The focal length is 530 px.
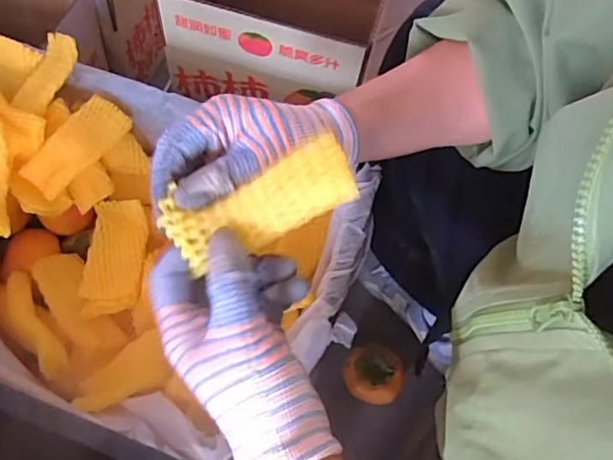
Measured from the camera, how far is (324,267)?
1.666ft

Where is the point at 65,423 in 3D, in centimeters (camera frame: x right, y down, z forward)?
(-18.2, 14.5, 38.3)

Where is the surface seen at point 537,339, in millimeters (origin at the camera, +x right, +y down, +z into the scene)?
(99, 47, 244)

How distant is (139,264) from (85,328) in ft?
0.26

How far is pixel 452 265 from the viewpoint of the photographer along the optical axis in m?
0.51

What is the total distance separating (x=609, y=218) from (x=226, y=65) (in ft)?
1.78

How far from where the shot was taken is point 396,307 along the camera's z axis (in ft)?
2.50

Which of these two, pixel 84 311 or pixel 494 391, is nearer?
pixel 494 391

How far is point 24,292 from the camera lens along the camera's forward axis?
502 mm

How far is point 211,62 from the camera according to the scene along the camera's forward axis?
66.4 centimetres

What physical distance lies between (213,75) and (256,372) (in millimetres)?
517

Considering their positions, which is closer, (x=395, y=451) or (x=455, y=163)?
(x=455, y=163)

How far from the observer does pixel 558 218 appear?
0.26m

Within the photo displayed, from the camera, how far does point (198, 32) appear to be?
0.62m

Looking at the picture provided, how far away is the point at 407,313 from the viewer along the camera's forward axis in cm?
74.4

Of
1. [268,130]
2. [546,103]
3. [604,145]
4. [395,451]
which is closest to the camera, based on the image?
[604,145]

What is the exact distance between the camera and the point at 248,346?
0.26 metres

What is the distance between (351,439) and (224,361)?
50.1cm

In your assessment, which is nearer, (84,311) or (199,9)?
(84,311)

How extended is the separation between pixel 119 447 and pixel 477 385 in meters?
0.26

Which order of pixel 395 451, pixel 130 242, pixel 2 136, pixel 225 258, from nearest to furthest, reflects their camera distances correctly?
pixel 225 258 < pixel 2 136 < pixel 130 242 < pixel 395 451

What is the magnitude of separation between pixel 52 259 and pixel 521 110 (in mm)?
454

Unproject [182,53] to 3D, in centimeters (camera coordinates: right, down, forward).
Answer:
(-16.4, -23.3, 66.8)
